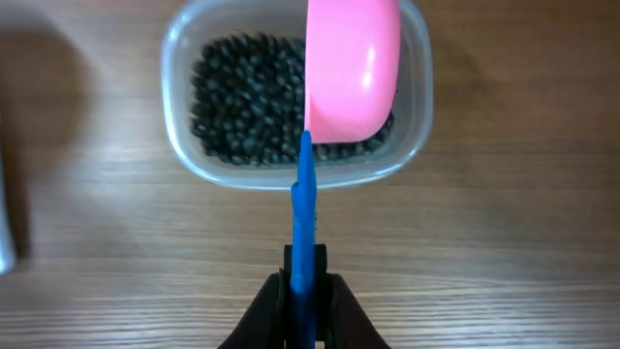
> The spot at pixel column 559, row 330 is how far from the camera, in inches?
10.4 in, roughly.
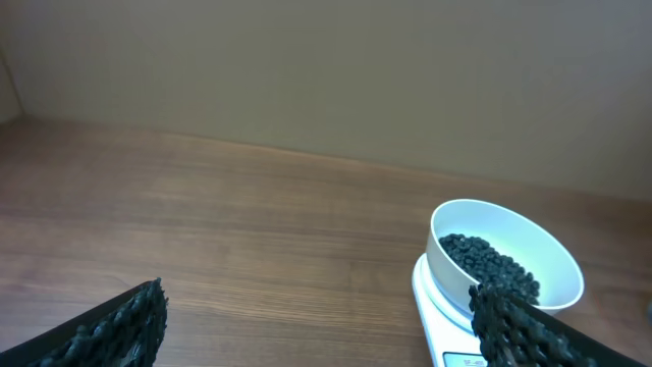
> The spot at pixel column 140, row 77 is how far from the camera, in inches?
23.3 in, roughly.
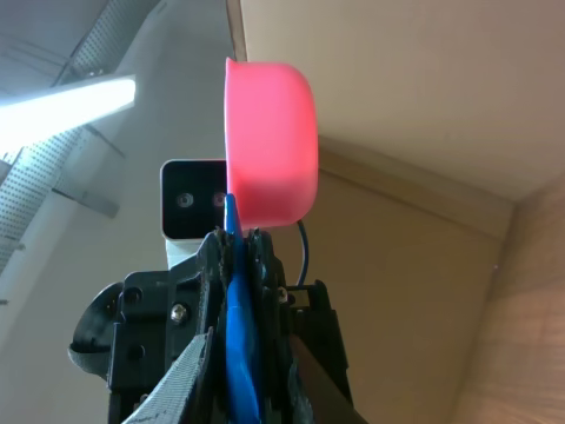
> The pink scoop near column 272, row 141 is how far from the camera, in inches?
5.7 in, roughly.
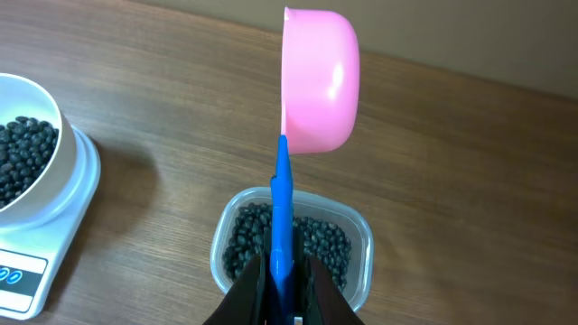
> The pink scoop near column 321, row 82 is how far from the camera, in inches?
5.1 in, roughly.
